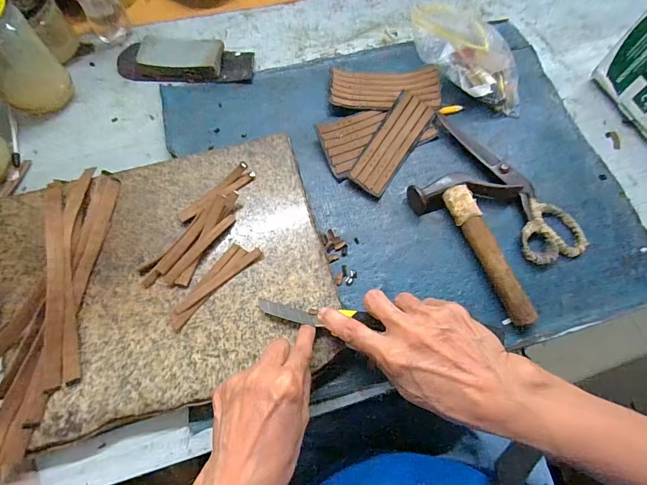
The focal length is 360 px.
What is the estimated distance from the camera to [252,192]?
0.388 metres

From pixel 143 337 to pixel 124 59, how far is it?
37.3 centimetres

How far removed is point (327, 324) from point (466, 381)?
117 millimetres

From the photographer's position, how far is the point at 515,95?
0.444 metres

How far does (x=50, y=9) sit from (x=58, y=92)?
0.324 ft

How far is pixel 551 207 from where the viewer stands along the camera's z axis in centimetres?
40.0

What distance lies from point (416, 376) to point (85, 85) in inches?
20.45

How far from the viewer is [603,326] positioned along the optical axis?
1088 millimetres

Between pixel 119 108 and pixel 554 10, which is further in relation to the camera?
pixel 554 10

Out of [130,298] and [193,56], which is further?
[193,56]

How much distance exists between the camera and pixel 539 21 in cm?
50.2

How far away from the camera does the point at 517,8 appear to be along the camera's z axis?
51.0 cm

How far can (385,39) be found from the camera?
499 millimetres

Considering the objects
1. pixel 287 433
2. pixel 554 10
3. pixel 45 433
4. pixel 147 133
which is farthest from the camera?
pixel 554 10

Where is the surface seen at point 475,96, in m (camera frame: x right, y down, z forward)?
(0.184, -0.177, 0.440)

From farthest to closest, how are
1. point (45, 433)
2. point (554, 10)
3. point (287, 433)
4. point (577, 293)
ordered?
point (554, 10) → point (577, 293) → point (45, 433) → point (287, 433)

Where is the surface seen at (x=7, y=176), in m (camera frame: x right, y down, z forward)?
(-0.361, -0.076, 0.415)

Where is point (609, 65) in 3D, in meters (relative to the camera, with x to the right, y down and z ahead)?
(0.341, -0.211, 0.433)

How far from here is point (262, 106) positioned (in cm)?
45.8

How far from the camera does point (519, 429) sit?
246 mm

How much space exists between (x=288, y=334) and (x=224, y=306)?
2.63 inches

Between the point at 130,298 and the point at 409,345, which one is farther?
the point at 130,298

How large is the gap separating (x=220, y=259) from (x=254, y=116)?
7.78 inches
